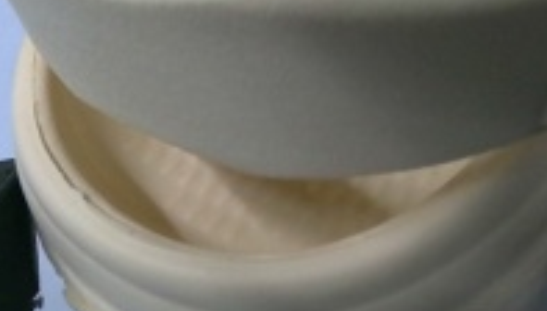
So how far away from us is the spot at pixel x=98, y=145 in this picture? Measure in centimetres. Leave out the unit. 8.4
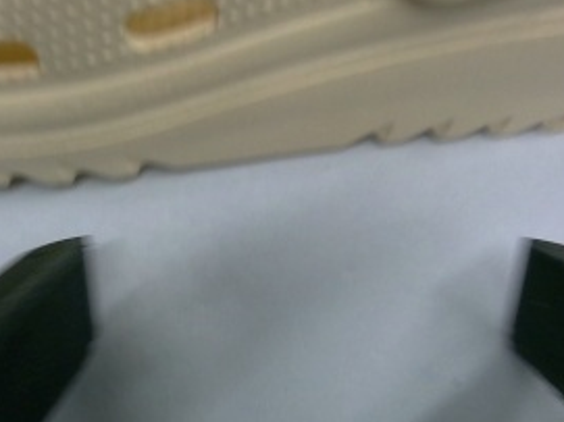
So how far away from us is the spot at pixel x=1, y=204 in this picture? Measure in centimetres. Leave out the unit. 11.8
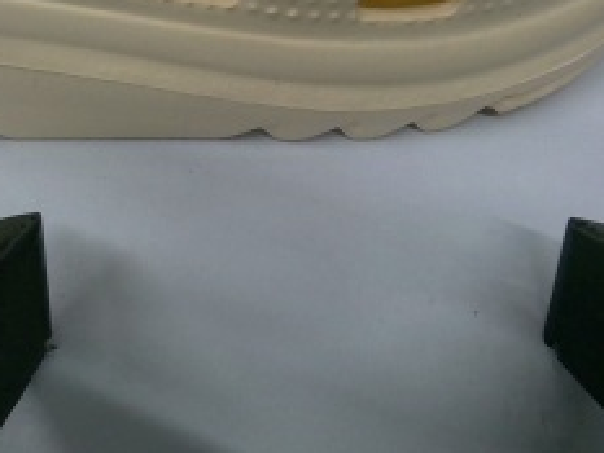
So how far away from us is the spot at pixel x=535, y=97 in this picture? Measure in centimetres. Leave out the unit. 12.4
